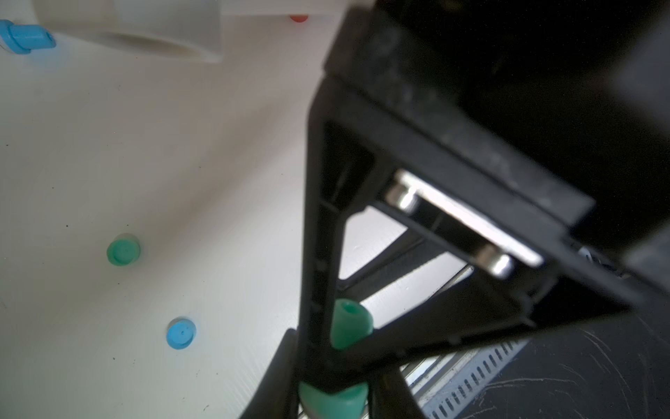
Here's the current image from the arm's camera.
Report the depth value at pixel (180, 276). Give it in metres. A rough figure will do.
Its depth is about 0.25 metres.
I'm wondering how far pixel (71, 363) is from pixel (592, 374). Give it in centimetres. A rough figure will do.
It's about 64 centimetres.
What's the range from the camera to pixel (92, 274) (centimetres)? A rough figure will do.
Approximately 24 centimetres.
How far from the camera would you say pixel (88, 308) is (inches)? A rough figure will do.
About 9 inches from the camera.
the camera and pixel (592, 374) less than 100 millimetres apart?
No
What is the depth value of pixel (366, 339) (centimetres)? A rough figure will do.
Roughly 8 centimetres from the viewpoint.
